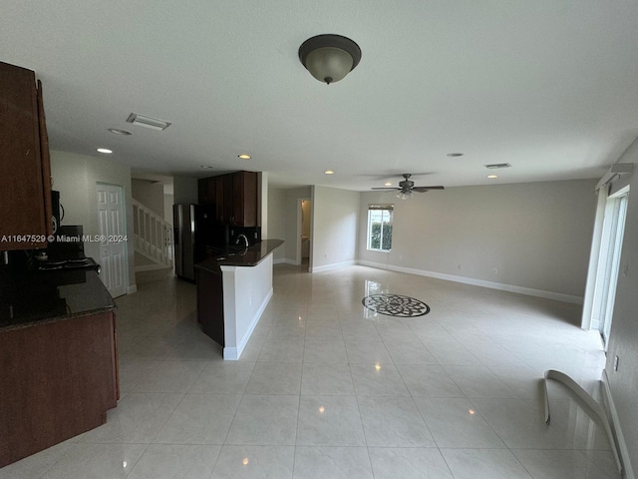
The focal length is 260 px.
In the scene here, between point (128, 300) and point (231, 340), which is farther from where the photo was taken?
point (128, 300)

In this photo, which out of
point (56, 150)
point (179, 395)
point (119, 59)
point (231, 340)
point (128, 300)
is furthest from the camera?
point (128, 300)

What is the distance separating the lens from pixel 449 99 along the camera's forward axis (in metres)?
1.68

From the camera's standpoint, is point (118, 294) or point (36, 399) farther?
point (118, 294)

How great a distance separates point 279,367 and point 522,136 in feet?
10.5

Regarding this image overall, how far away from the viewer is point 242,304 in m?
3.01

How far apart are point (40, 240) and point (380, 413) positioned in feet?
8.67

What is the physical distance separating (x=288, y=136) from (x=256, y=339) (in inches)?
94.9

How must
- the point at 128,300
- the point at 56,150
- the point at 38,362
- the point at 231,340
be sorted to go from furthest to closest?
the point at 128,300 > the point at 56,150 > the point at 231,340 > the point at 38,362

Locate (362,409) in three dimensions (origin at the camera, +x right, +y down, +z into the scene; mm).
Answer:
(351, 1374, 2082)

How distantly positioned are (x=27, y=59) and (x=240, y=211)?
341 cm

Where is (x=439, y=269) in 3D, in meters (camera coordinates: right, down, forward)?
(3.12, 0.79, 6.70)

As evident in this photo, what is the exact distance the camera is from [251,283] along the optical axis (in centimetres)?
345

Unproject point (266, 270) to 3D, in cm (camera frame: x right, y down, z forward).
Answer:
(-93, 56, 459)

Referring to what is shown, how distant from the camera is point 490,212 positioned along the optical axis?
581 cm

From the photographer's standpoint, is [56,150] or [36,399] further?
[56,150]

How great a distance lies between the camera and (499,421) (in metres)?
2.00

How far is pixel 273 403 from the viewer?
212 centimetres

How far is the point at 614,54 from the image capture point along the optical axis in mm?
1179

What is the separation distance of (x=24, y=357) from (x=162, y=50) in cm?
197

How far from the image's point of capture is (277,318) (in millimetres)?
3881

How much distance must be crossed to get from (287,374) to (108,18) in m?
2.72

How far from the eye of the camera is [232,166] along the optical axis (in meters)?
4.21
